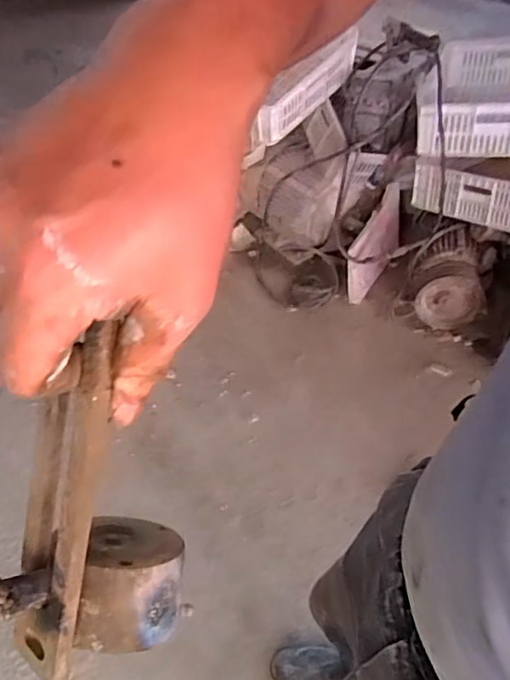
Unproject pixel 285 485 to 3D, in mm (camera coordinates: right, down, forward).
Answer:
(60, 342, 1278)

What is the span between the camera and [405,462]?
1.316 meters

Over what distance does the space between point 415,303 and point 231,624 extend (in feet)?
3.022

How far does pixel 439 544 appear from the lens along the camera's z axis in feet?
1.154

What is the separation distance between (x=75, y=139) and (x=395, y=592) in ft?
1.461

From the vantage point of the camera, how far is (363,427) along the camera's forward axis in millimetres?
1389

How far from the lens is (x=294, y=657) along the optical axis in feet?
3.176

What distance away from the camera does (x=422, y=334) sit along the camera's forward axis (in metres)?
1.574

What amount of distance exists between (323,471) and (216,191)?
1.174 metres

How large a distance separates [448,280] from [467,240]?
101 millimetres

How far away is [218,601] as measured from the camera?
1.083 metres

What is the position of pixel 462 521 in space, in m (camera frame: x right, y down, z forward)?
(0.112, 0.104, 0.321)

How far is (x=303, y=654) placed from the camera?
0.971 meters

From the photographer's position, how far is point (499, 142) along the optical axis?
1.481 meters

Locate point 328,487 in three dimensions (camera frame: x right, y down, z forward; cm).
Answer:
(15.6, 34.3, 127.5)

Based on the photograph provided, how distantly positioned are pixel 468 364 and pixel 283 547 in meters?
0.662

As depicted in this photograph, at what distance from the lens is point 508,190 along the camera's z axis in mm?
1416
